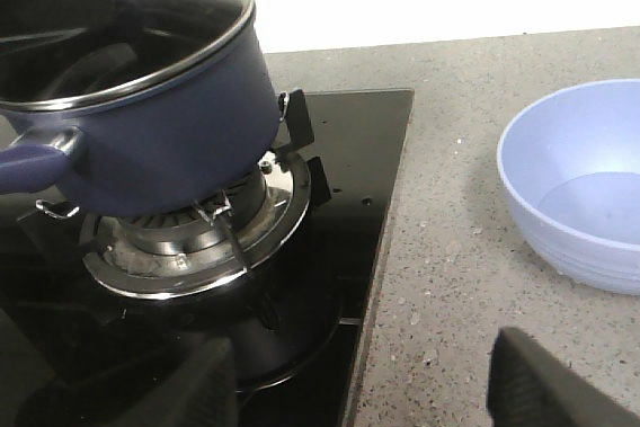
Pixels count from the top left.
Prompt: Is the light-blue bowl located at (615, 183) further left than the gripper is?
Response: no

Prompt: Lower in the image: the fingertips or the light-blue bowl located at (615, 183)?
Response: the fingertips

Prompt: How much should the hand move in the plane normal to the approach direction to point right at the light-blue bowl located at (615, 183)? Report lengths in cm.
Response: 17.4 centimeters right, 3.7 centimeters down

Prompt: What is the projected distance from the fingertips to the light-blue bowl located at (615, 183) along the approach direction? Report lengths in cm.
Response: 26.2 centimeters

